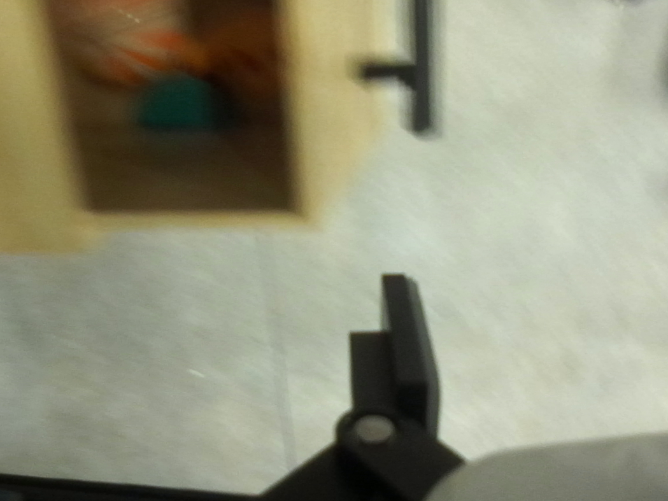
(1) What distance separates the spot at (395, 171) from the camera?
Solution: The camera is 15.2 in from the spot at (395, 171).
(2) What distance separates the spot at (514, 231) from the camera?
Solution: The camera is 15.0 in from the spot at (514, 231).
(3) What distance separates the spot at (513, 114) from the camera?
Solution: The camera is 14.1 in from the spot at (513, 114).
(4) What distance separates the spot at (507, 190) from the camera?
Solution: The camera is 14.7 in from the spot at (507, 190).
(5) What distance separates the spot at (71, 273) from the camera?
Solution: The camera is 18.9 in from the spot at (71, 273).
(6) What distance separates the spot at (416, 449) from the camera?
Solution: The camera is 3.9 in from the spot at (416, 449).
